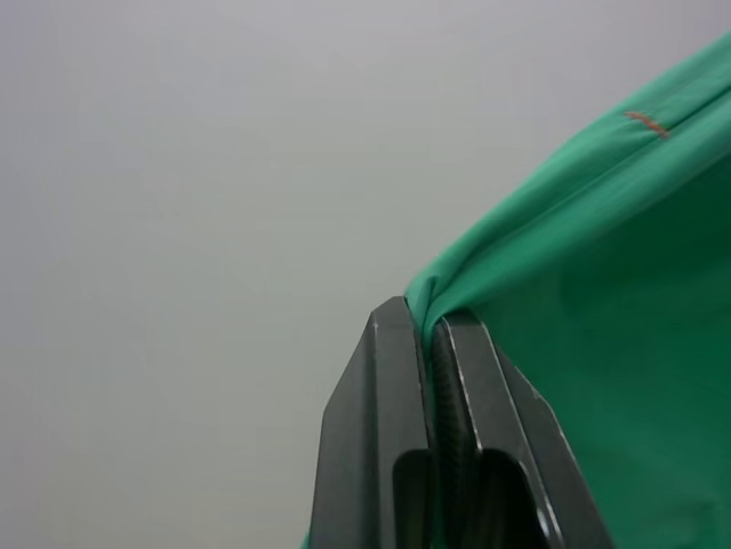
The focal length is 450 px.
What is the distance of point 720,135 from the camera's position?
0.274ft

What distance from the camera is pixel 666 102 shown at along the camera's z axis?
0.090 meters

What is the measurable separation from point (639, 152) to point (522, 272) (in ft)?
0.097

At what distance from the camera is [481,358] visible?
7.2cm

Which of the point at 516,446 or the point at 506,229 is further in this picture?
the point at 506,229

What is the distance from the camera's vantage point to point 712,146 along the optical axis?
8.3 centimetres

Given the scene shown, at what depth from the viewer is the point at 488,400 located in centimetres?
6.6

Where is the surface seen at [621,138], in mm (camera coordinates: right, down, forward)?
(47, -24, 81)

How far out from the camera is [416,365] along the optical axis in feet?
0.242

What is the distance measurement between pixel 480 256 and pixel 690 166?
0.043m

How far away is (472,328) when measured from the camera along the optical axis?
0.078 m

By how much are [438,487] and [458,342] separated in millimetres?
23

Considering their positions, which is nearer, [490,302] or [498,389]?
[498,389]

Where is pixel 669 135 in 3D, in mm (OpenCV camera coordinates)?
(56, -25, 81)

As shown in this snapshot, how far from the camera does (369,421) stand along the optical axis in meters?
0.066

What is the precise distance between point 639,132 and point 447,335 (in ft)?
0.169
